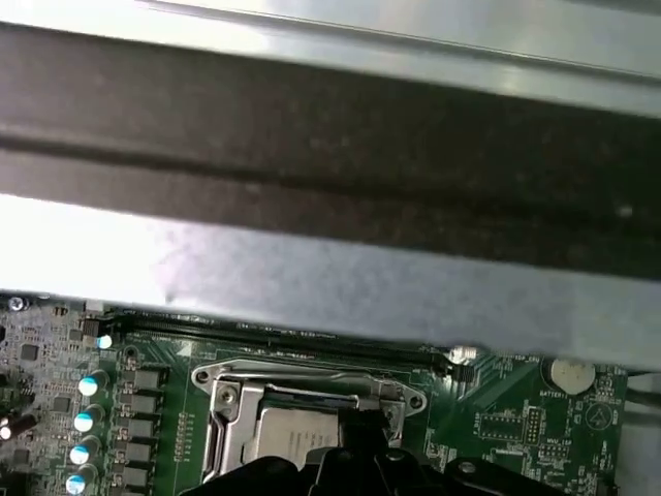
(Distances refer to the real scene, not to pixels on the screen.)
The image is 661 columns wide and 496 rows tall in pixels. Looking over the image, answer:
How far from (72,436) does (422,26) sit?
251 mm

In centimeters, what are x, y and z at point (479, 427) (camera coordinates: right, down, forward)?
(6.8, 7.8, 18.2)

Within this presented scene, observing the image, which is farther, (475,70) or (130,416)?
(475,70)

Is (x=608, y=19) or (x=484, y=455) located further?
(x=608, y=19)

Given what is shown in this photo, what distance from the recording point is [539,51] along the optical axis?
20.5 cm

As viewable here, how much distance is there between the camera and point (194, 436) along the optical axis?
0.177m

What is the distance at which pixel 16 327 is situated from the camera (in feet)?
0.572

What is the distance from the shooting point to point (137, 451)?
17.0cm

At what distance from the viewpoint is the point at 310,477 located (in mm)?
102

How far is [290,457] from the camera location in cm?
17.2

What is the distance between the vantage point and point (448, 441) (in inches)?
7.15

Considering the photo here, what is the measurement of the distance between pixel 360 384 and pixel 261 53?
6.55 inches

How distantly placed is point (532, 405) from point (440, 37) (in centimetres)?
18.2

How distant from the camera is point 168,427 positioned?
0.177 m

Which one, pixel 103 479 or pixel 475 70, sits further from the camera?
pixel 475 70

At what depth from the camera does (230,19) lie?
0.664ft

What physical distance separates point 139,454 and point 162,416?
0.64 inches

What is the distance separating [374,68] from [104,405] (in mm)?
201

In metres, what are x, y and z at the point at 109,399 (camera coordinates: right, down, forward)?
(-0.095, 0.063, 0.176)

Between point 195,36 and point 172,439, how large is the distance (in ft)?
0.626

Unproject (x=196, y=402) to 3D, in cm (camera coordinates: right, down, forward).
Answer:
(-5.8, 6.5, 17.7)
